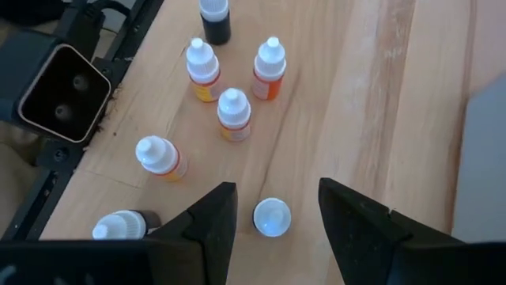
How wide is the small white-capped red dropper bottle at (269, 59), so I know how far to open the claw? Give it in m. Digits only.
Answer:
0.017
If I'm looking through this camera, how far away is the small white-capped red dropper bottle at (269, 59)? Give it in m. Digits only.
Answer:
0.135
